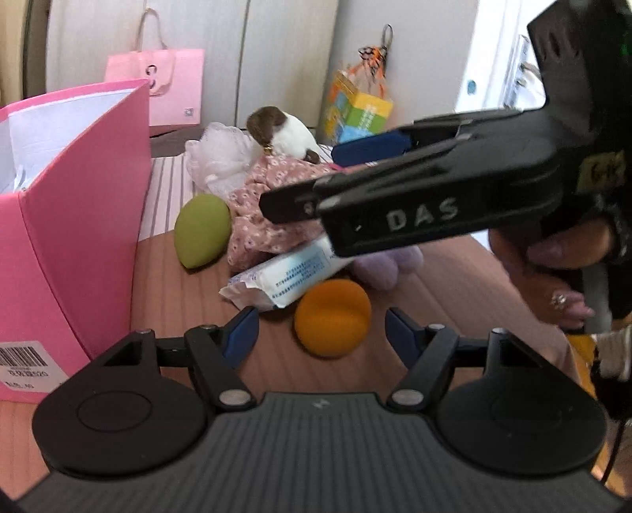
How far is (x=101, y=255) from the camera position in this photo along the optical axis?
10.6 cm

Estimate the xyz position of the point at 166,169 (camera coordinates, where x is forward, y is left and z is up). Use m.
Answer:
(0.309, 0.181, 0.087)

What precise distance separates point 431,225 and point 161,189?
278 millimetres

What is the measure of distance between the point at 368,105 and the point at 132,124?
0.645 meters

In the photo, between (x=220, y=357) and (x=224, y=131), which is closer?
(x=220, y=357)

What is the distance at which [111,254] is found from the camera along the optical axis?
12.4cm

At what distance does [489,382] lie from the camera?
6.1 cm

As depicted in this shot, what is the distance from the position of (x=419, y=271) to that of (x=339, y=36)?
3.583ft

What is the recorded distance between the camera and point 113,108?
0.121 meters

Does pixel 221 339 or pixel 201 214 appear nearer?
pixel 221 339

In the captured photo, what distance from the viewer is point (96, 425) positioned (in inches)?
1.60

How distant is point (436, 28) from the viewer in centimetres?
54.0

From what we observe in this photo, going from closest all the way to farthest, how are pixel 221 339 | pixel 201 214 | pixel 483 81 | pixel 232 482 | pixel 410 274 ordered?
pixel 232 482, pixel 221 339, pixel 201 214, pixel 410 274, pixel 483 81

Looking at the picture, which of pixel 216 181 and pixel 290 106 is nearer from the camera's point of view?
pixel 216 181

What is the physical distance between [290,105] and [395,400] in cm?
113.4

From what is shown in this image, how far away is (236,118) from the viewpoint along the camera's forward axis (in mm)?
967

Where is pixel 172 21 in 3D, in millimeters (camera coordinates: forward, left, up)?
(639, 460, 698)

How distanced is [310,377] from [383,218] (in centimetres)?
10.0

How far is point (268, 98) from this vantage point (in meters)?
0.978

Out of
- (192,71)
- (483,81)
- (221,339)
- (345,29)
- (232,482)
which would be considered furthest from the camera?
(345,29)

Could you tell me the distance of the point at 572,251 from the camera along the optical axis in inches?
3.22

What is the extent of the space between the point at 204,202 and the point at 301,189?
101 mm

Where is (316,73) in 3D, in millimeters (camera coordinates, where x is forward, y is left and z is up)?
(999, 8, 655)
